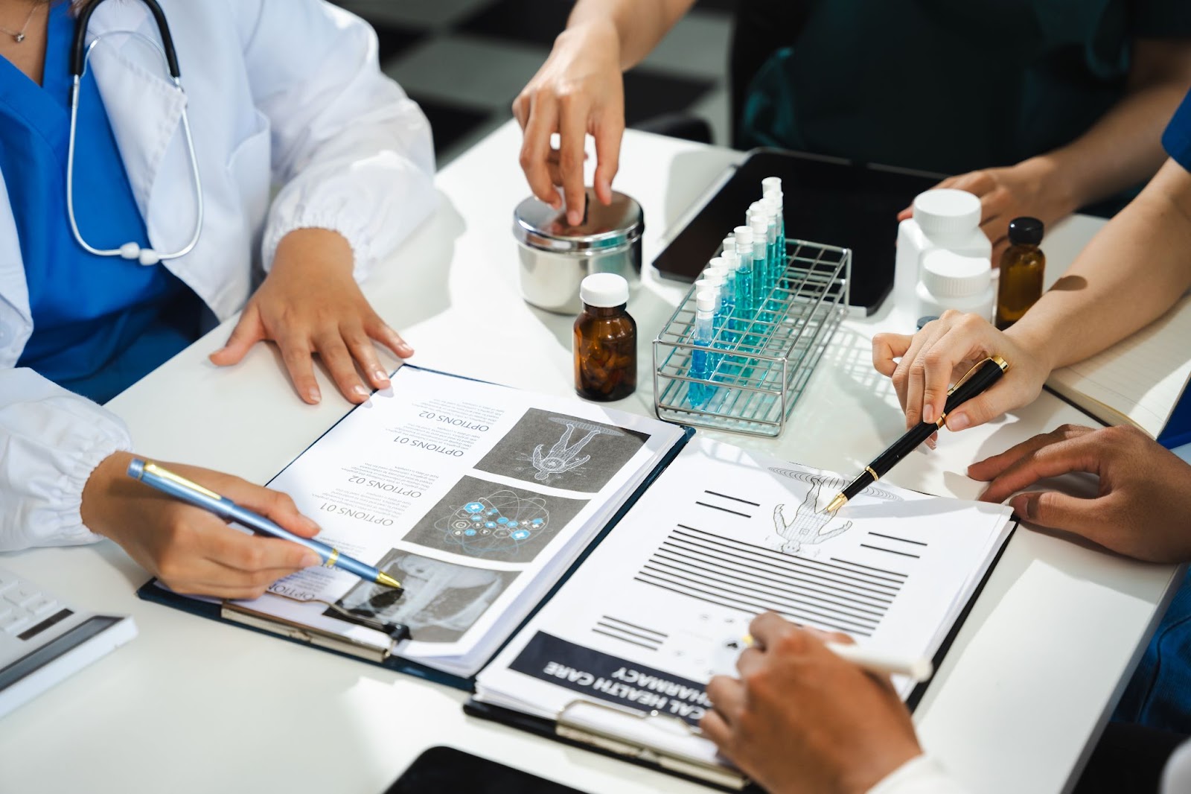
Which one is less deep in the scene, the black tablet computer seen at 809,216 or the printed document page seen at 738,576? -> the printed document page
how long the printed document page seen at 738,576 is? [inches] -> close to 11.3 in
Find the depth of the blue pen with gold tip seen at 248,518. [inches] -> Close to 36.1 in.
How long is the blue pen with gold tip seen at 248,518? [inches] -> It's 6.0 in long.
How far is the printed document page seen at 738,576 to the blue pen with gold tip seen at 248,518? [inches] -> About 10.1 in.
